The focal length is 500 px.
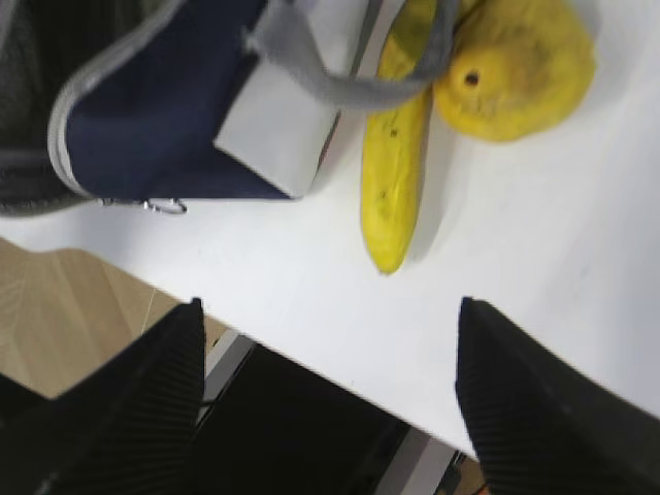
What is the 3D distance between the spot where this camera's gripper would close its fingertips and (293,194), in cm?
17.7

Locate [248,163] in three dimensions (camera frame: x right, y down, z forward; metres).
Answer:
(-0.041, -0.032, 0.244)

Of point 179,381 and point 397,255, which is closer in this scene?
point 179,381

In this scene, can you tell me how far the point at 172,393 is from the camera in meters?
0.099

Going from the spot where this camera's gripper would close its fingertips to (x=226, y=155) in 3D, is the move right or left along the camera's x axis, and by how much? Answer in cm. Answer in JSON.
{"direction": "left", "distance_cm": 4.7}

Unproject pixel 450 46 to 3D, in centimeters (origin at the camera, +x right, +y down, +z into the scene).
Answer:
(5.6, -8.6, 24.1)

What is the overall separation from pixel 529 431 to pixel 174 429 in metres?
0.066

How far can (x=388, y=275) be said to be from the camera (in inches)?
12.85

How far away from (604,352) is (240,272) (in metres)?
0.235

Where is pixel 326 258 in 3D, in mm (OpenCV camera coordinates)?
(-4, 20, 339)

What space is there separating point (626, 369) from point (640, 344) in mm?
16

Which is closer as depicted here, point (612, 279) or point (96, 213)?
point (612, 279)

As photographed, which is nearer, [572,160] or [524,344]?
[524,344]

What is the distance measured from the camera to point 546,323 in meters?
0.298

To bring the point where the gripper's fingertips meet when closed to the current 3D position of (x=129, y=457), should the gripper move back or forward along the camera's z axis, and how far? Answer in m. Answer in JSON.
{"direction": "back", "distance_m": 0.042}

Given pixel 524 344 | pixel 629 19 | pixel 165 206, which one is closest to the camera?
pixel 524 344

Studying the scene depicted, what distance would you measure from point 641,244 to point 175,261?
0.303 metres

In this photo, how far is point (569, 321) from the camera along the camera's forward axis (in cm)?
29.4

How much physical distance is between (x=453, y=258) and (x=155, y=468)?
0.246 m

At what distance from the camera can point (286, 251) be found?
0.348m

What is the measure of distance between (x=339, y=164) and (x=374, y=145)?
56mm

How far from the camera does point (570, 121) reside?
28.2cm

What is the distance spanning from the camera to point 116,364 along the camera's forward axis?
89 millimetres

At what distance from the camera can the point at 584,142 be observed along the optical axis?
0.921 ft

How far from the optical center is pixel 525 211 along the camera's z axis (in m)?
0.295

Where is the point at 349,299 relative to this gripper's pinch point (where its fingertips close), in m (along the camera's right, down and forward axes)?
(0.012, 0.022, 0.216)

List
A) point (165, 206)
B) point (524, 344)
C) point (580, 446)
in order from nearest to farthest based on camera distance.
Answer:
point (580, 446) → point (524, 344) → point (165, 206)
